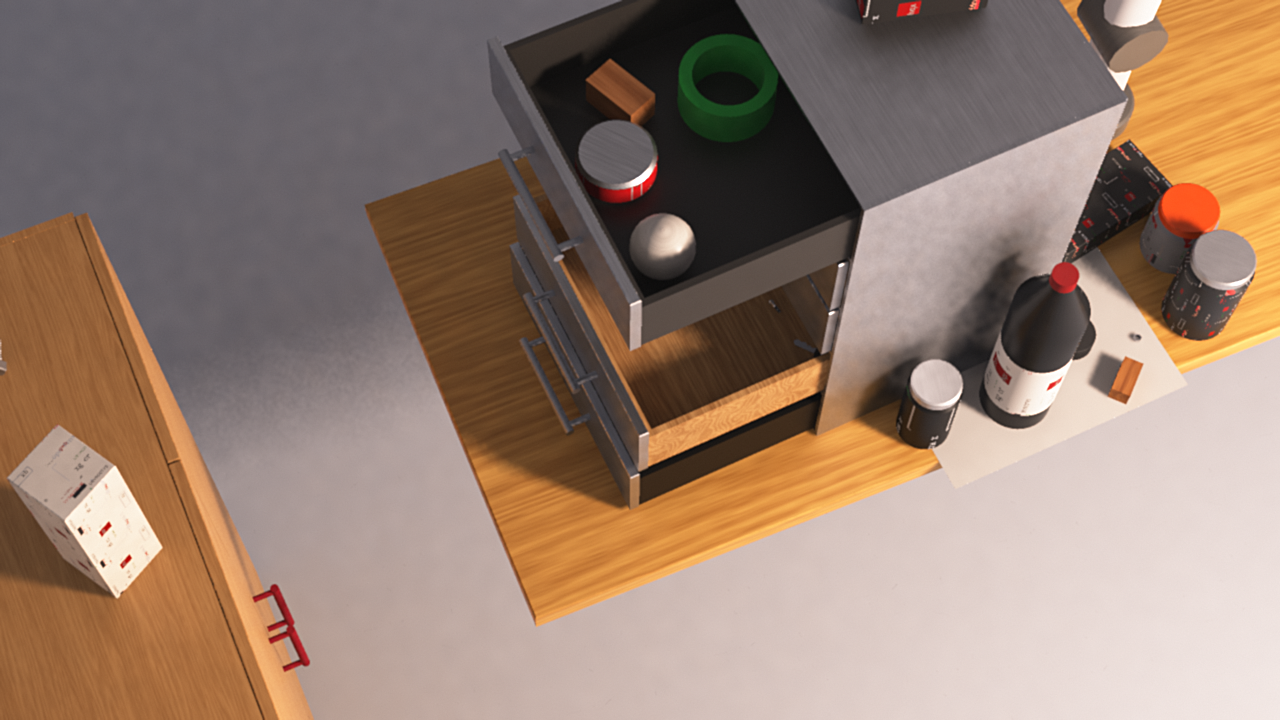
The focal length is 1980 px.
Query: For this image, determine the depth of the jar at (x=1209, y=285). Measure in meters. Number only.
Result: 2.35
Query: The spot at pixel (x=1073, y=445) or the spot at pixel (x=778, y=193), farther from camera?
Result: spot at pixel (x=1073, y=445)
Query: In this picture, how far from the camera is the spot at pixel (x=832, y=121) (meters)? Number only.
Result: 1.98
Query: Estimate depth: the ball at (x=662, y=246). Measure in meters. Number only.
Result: 1.96
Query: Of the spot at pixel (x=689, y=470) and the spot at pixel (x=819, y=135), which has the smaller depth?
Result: spot at pixel (x=819, y=135)
